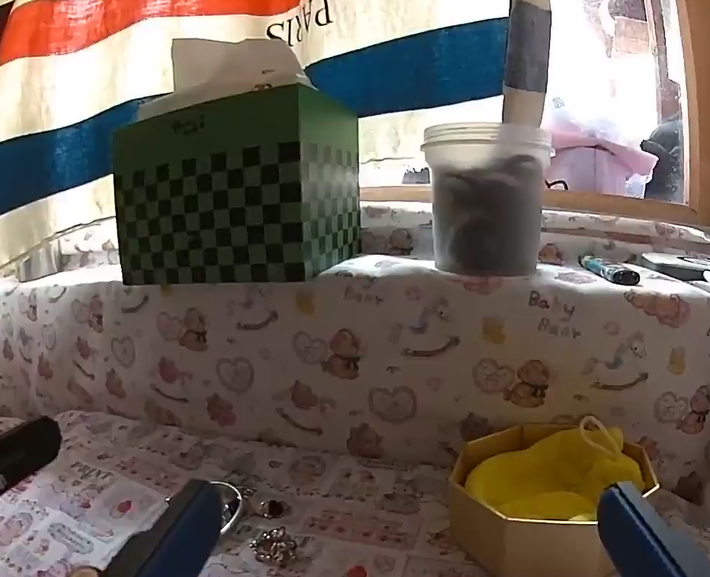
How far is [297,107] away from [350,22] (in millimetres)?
136

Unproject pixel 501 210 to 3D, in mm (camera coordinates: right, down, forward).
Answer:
(98, -55, 287)

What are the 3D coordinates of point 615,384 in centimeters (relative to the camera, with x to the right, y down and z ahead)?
(17.4, 6.0, 25.5)

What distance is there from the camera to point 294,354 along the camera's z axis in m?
0.332

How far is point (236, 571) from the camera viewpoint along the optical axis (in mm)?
208

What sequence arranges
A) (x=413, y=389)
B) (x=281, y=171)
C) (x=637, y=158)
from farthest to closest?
(x=637, y=158) > (x=413, y=389) > (x=281, y=171)

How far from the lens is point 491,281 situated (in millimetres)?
281

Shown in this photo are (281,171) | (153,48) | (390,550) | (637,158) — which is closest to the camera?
(390,550)

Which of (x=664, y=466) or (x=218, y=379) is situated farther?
(x=218, y=379)

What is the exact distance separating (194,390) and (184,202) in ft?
0.540

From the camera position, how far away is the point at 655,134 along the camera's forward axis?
40.1 centimetres

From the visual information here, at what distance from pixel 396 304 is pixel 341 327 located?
4.4cm

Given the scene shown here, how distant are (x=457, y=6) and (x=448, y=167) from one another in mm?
130

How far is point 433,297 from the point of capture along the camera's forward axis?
0.292 m

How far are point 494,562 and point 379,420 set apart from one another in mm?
148

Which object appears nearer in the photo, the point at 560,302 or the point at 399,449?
the point at 560,302

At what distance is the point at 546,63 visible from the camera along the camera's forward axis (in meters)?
0.264

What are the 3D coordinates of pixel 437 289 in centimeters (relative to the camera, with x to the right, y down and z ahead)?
(5.4, 0.0, 29.0)

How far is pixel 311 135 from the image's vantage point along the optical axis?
28.9 cm

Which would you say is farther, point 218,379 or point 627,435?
point 218,379

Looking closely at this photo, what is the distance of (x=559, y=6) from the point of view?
40.8 cm

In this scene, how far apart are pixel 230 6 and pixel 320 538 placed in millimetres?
482

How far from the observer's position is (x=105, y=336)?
39.5 cm
